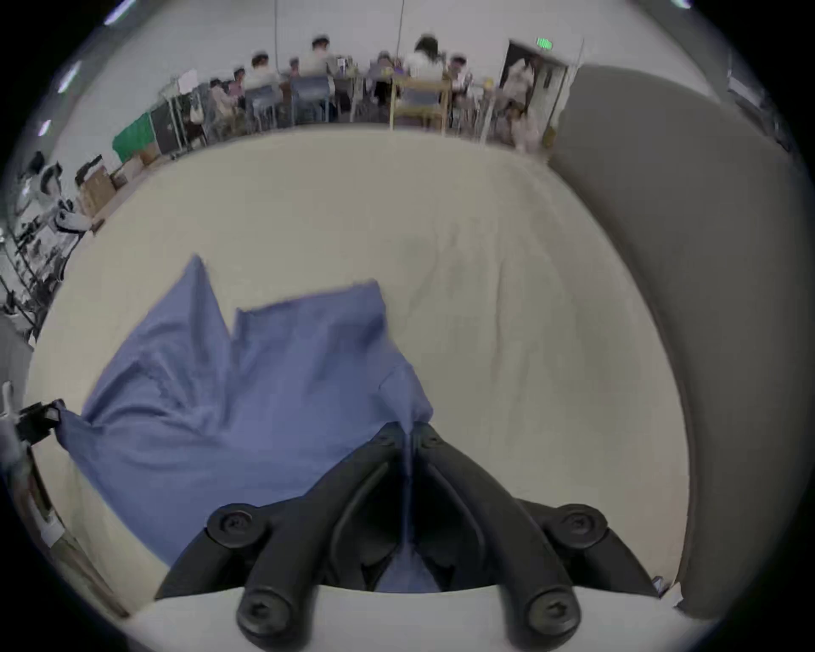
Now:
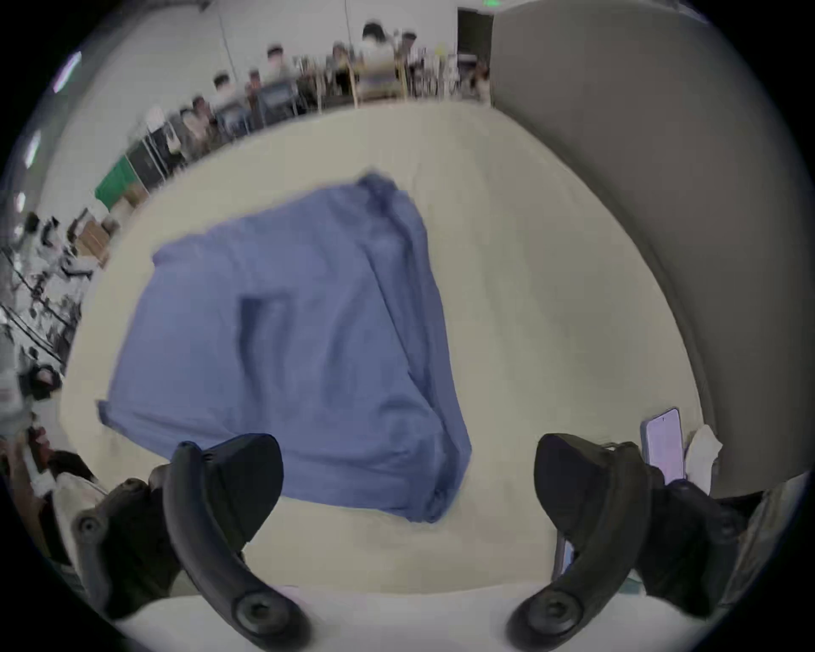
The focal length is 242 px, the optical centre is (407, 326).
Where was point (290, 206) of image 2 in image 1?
[309, 290]
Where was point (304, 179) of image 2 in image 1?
[333, 234]
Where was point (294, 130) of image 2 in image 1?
[325, 137]
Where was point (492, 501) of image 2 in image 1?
out of view
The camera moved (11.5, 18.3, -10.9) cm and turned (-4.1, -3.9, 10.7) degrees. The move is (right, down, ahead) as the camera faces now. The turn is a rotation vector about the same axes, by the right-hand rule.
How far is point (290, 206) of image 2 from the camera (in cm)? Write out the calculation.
In image 1: (309, 290)
Lens distortion: too large to triangulate
Depth ≈ 38.1 cm
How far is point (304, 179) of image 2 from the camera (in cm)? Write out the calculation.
In image 1: (333, 234)
Lens distortion: too large to triangulate
Depth ≈ 43.3 cm
